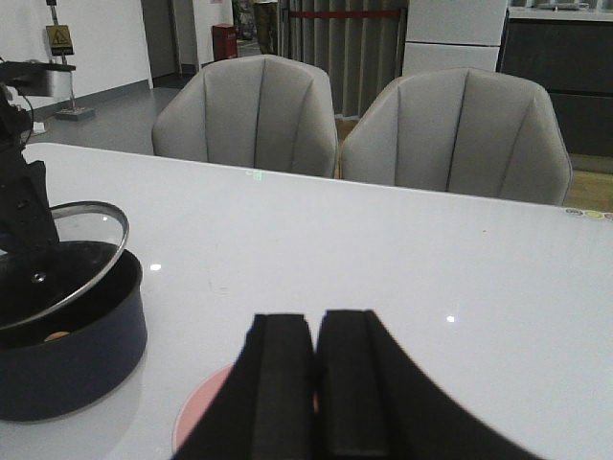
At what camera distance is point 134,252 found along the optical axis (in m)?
0.657

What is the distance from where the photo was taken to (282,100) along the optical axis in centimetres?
115.0

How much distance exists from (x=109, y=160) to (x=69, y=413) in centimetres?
68.4

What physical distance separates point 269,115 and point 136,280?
806 mm

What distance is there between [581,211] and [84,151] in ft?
3.220

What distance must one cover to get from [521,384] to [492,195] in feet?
2.151

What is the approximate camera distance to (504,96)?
39.71 inches

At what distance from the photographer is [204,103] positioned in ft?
3.873

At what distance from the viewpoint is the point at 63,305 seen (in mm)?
383

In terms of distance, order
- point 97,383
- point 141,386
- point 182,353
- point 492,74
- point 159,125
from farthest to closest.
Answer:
1. point 159,125
2. point 492,74
3. point 182,353
4. point 141,386
5. point 97,383

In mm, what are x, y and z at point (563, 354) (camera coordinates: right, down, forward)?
(259, 137, 485)

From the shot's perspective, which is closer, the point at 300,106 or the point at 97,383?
the point at 97,383

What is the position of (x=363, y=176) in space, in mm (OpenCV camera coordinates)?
(121, -99, 1064)

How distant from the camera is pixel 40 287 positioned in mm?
421

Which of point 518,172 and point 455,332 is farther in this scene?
point 518,172

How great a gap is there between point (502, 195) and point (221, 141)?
0.684 metres

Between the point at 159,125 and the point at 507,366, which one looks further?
the point at 159,125

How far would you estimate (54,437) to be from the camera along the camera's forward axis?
1.286 feet

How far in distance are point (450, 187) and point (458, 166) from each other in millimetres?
52

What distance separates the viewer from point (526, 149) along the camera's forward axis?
96.5cm

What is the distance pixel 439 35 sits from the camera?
8.714ft

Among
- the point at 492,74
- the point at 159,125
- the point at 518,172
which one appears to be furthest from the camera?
the point at 159,125

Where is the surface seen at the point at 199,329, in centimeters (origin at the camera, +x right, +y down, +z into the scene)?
(-12.1, 11.9, 51.5)
